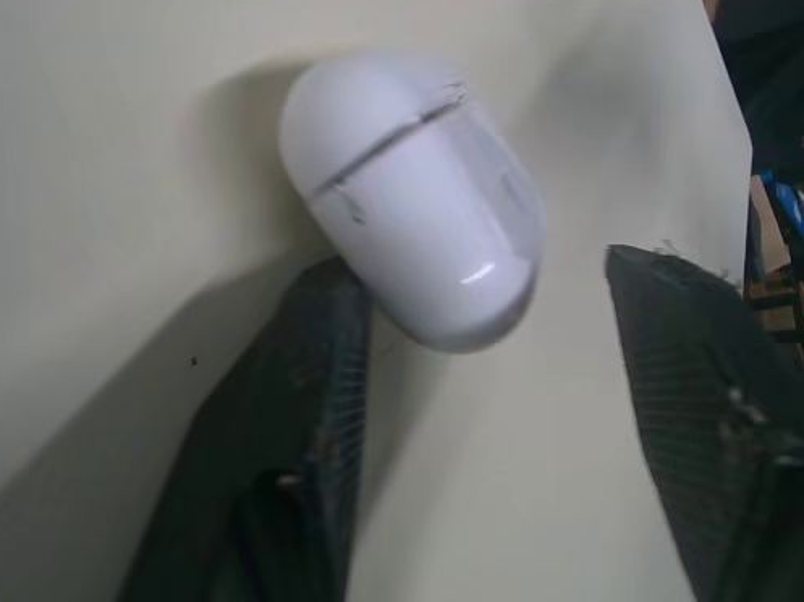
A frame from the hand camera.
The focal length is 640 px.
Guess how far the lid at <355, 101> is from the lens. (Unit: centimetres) 7.6 centimetres
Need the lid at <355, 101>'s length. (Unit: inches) 0.9 inches
